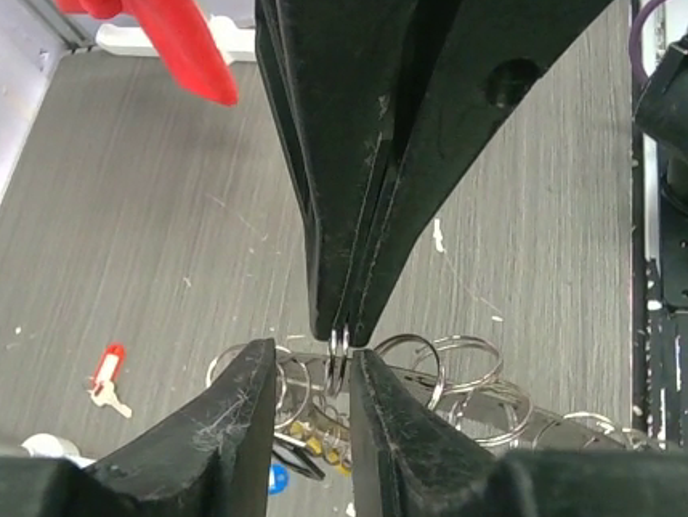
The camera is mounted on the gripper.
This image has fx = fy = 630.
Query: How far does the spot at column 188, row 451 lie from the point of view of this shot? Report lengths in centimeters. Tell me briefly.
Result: It's about 8.1 centimeters away.
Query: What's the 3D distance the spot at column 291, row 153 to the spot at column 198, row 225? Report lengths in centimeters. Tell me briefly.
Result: 50.4 centimeters or so.
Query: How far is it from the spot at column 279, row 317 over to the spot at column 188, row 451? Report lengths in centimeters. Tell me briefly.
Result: Straight line: 47.9 centimeters.
